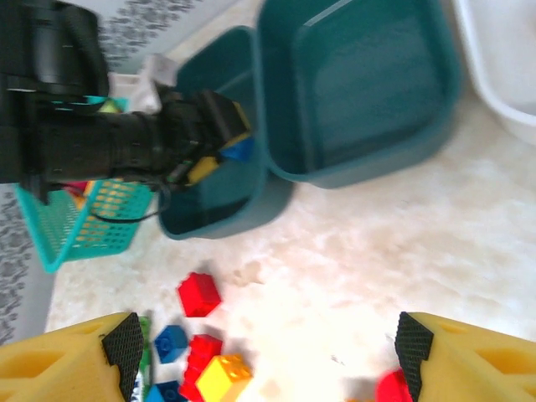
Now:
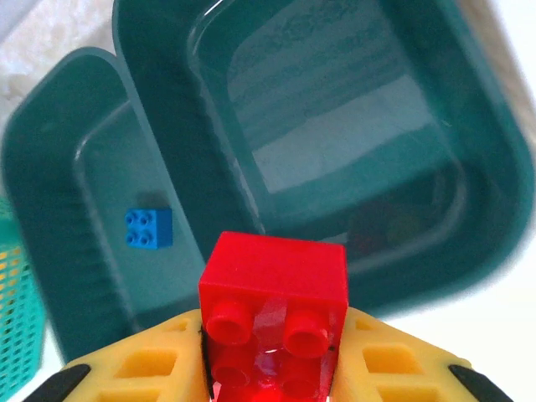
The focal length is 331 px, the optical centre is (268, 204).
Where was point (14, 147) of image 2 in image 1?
[179, 84]
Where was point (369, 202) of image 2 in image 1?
[380, 139]
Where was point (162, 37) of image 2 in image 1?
[283, 32]
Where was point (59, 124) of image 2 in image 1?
[208, 77]
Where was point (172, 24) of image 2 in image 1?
[291, 27]
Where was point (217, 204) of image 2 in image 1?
[284, 123]
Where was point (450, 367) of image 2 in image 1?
on the gripper
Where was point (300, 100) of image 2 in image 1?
[354, 78]
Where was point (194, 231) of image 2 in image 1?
[266, 123]
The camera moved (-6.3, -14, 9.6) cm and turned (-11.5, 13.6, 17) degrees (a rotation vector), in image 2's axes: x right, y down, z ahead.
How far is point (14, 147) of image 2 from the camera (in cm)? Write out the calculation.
Same point in image 1: (179, 84)
Lens distortion: small
Without the rotation = (179, 84) rotated by (11.5, -13.6, -17) degrees = (22, 35)
Disparity in y = 35 - 147 = -112 px
Pixels from centre = 35 - 204 = -169 px
Depth = (focal length · move down - pixels from centre · move ahead) / disparity = (331 · (-14) - (-169) · 9.6) / (-112) = (-4634 - (-1622.4)) / (-112) = -3011.6 / (-112) = 26.9 cm
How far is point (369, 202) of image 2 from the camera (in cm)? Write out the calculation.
Same point in image 1: (380, 139)
Lens distortion: small
Without the rotation = (380, 139) rotated by (11.5, -13.6, -17) degrees = (269, 52)
Disparity in y = 52 - 202 = -150 px
Pixels from centre = 52 - 204 = -152 px
Depth = (focal length · move down - pixels from centre · move ahead) / disparity = (331 · (-14) - (-152) · 9.6) / (-150) = (-4634 - (-1459.2)) / (-150) = -3174.8 / (-150) = 21.2 cm
